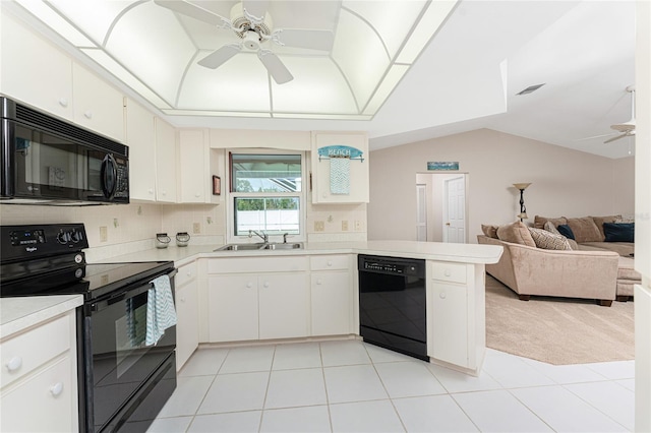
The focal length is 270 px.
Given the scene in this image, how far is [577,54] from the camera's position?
2.98 m

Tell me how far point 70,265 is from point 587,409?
121 inches

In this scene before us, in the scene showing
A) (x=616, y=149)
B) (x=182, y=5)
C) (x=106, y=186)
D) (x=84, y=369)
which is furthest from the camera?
(x=616, y=149)

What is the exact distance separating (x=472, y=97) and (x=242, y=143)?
2.56 meters

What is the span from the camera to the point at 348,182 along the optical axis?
2846mm

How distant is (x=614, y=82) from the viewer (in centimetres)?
361

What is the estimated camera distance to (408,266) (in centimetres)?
214

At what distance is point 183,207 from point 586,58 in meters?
4.83

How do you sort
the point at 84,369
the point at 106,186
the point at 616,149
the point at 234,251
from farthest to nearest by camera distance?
the point at 616,149
the point at 234,251
the point at 106,186
the point at 84,369

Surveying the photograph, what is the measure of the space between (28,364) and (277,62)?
182 centimetres

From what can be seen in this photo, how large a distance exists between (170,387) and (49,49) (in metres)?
2.01

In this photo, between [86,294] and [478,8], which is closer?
[86,294]

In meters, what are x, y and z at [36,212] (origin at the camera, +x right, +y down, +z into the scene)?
(-1.63, -0.02, 1.51)

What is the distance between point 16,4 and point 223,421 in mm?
2295

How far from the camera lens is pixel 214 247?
272 centimetres

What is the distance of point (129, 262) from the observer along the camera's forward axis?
1.80 m

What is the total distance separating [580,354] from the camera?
220 cm

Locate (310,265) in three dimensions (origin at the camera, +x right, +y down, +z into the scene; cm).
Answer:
(-13, 45, 244)

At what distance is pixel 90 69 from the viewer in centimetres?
156

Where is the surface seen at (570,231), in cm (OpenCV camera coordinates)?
(464, 28, 508)

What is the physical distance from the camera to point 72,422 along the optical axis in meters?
1.05

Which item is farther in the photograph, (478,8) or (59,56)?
(478,8)

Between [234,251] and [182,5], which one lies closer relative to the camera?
[182,5]
